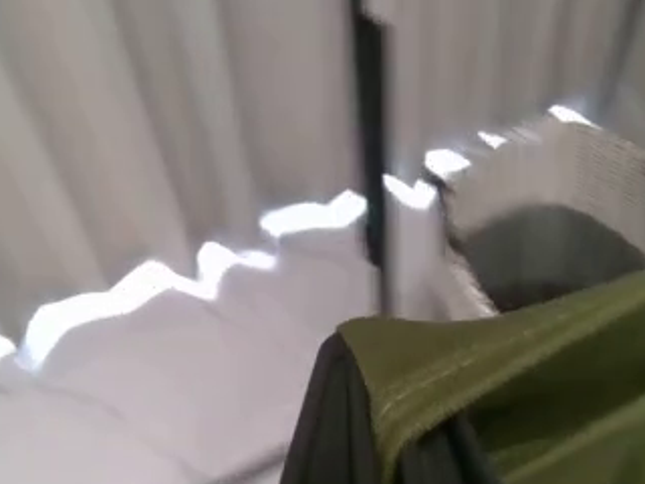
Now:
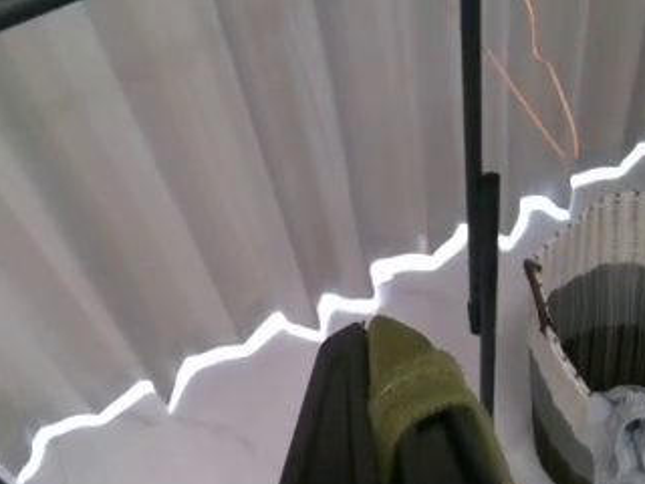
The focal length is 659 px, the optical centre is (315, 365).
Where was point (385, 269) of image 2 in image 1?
[282, 220]
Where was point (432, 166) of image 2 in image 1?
[341, 106]
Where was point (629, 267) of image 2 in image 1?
[554, 210]
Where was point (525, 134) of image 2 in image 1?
[445, 80]
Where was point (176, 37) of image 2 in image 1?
out of view
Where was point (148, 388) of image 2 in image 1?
out of view
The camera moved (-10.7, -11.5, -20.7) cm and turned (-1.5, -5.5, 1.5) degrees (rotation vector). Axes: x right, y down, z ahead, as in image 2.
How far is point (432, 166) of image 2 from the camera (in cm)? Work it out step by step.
In image 1: (341, 106)
Lens distortion: small
Corrected for the turn = (341, 106) rotated by (1.5, 5.5, -1.5) degrees = (398, 82)
Disparity in y = 82 - 166 = -84 px
Pixels from centre = 82 - 365 = -283 px
Depth = (focal length × move down - pixels from centre × move ahead) / disparity = (659 × (-11.5) - (-283) × (-20.7)) / (-84) = (-7578.5 - 5858.1) / (-84) = -13436.6 / (-84) = 160.0 cm
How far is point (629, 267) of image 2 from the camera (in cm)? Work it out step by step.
In image 1: (554, 210)
Lens distortion: small
Corrected for the turn = (554, 210) rotated by (1.5, 5.5, -1.5) degrees = (626, 178)
Disparity in y = 178 - 267 = -89 px
Pixels from centre = 178 - 365 = -187 px
Depth = (focal length × move down - pixels from centre × move ahead) / disparity = (659 × (-11.5) - (-187) × (-20.7)) / (-89) = (-7578.5 - 3870.9) / (-89) = -11449.4 / (-89) = 128.6 cm
